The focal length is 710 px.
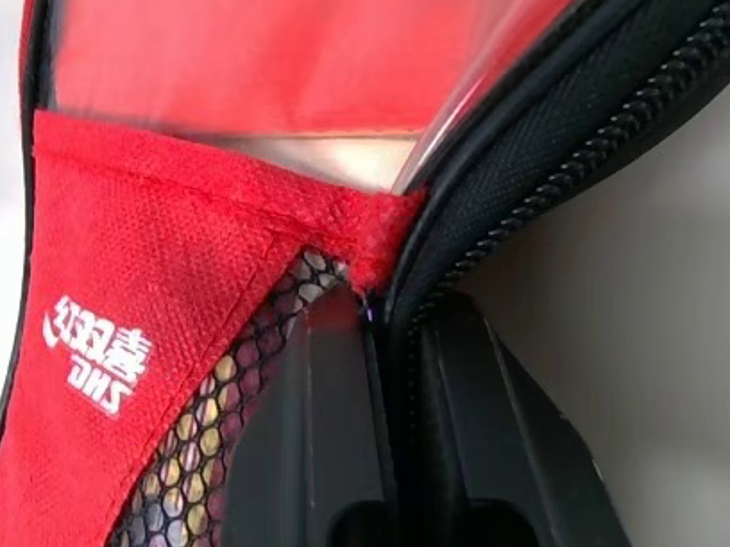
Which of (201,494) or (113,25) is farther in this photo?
(113,25)

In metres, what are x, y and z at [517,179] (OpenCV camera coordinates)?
(0.015, -0.010, 0.073)

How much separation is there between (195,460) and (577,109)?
0.071 m

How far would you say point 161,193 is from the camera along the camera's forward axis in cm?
11.6

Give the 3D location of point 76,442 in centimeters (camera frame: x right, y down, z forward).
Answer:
(-5.2, 3.1, 12.5)

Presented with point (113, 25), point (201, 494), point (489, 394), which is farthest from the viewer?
point (113, 25)

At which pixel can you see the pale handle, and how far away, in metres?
[322, 152], 0.111 metres

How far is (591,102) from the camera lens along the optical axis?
0.231 feet

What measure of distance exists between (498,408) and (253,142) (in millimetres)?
70

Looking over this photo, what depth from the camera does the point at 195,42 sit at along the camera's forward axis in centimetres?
13.1

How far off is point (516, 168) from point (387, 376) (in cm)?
2.7

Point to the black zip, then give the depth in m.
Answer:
[593,84], 0.070 m

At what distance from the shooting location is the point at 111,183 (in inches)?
4.91

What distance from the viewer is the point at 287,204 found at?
0.098 m

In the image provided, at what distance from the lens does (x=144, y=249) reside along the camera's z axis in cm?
11.6

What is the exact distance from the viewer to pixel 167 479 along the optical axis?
0.107 m

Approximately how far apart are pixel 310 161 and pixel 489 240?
0.044 metres

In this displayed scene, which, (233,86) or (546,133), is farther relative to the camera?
(233,86)

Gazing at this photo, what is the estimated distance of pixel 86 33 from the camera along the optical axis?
0.507 ft
